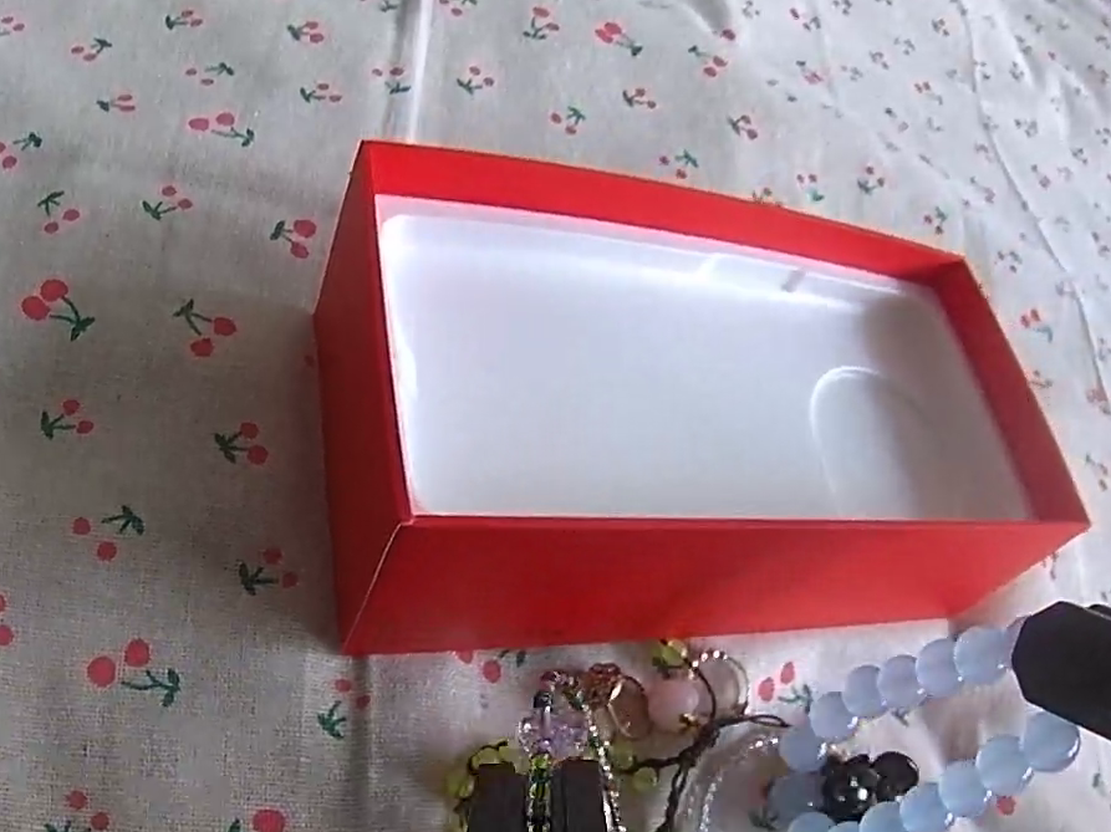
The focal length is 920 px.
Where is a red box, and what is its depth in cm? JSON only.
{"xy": [565, 366], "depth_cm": 19.7}
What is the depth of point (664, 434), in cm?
19.9
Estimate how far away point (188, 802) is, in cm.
16.1
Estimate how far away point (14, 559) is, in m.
0.165
